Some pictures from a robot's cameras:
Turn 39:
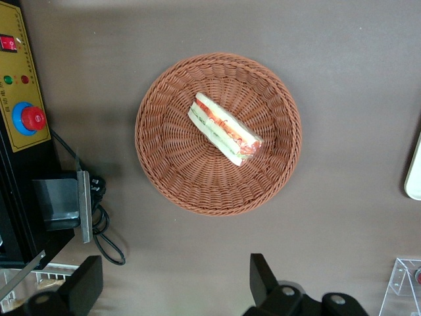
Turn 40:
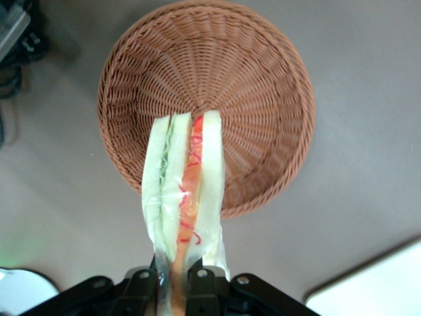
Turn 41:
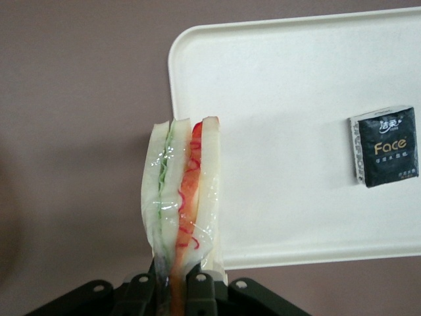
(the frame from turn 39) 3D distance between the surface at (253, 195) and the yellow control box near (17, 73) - 464 mm
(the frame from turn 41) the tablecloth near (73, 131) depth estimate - 279 mm
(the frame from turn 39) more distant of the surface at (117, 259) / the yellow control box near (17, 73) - the surface at (117, 259)
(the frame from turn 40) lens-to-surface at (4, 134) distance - 449 mm
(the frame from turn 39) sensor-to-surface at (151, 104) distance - 444 mm
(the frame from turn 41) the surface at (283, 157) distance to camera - 284 mm
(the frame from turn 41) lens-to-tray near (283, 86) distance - 267 mm
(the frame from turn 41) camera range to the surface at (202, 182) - 152 mm
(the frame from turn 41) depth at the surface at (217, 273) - 121 mm
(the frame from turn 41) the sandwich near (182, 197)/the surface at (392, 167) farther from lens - the surface at (392, 167)
